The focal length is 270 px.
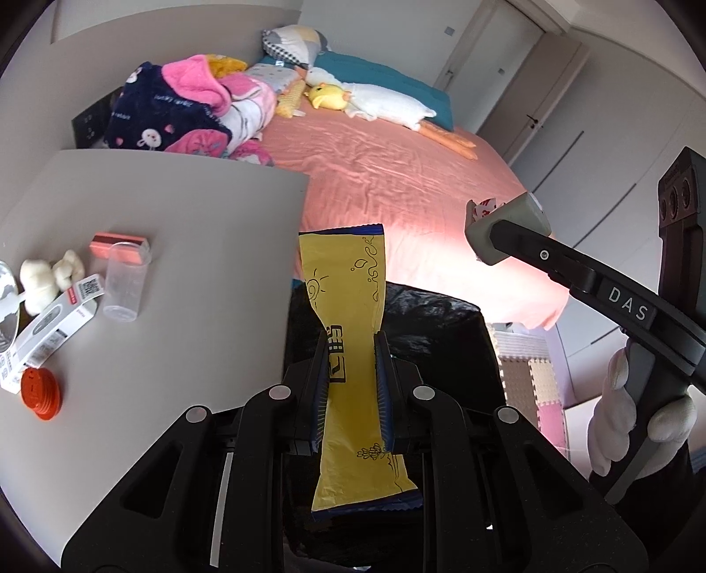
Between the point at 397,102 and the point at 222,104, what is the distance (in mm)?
1154

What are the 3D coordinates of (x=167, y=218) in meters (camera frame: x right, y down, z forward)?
(-0.199, -0.067, 0.237)

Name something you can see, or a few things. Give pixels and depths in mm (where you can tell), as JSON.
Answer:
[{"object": "clear plastic cup", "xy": [125, 282]}, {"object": "bed", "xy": [397, 185], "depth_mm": 960}, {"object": "white carton", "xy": [49, 326]}, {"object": "long yellow wrapper", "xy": [353, 353], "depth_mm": 117}, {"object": "pink box", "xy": [112, 239]}, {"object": "counter", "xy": [177, 229], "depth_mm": 235}]

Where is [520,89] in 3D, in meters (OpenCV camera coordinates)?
(1.797, -2.076, 1.975)

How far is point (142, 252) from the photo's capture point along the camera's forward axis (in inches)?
7.72

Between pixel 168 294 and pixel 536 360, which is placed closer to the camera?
pixel 168 294

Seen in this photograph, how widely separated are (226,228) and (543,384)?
5.911 ft

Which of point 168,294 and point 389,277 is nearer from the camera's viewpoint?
point 168,294

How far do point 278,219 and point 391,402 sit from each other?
255 millimetres

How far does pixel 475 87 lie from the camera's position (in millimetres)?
2952

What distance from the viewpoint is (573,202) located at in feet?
5.294

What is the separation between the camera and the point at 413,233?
33.85 inches

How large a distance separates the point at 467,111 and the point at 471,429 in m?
4.489

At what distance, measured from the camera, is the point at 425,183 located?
1047 millimetres

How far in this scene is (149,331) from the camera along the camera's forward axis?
0.576ft

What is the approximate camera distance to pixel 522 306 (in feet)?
3.841

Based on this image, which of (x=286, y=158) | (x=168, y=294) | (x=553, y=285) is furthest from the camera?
(x=553, y=285)

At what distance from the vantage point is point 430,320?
446 millimetres
